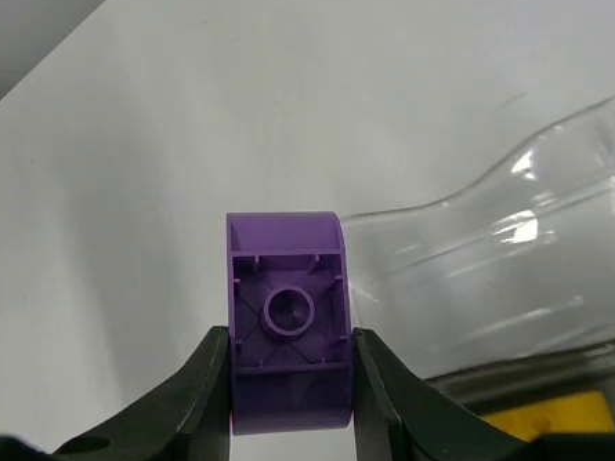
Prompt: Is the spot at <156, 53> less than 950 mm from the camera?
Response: yes

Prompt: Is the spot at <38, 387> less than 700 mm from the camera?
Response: yes

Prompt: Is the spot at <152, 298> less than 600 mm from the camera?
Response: yes

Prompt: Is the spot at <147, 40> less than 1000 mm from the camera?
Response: yes

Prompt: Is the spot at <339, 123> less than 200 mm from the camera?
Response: no

